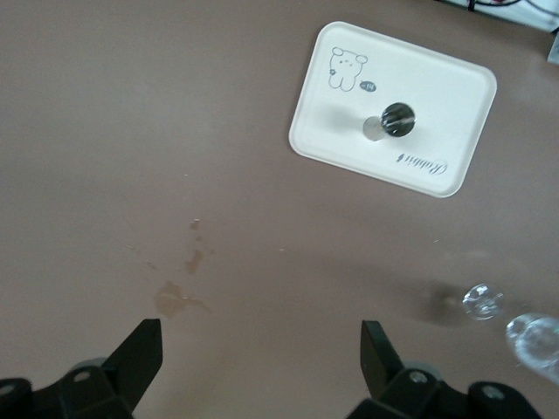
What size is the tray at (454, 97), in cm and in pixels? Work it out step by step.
Physical size ≈ 31.3 cm
Edge pixels: (303, 82), (479, 138)
Apparent size = √((479 - 303)² + (138 - 82)²) = 185 px
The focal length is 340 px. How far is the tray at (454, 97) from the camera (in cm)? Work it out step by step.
Distance = focal length × physical size / apparent size = 340 × 31.3 / 185 = 57.5 cm
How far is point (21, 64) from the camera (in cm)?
55.7
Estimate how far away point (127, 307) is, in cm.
62.1
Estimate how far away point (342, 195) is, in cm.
59.0
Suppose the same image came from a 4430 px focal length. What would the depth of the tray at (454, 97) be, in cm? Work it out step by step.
Distance = focal length × physical size / apparent size = 4430 × 31.3 / 185 = 749.5 cm
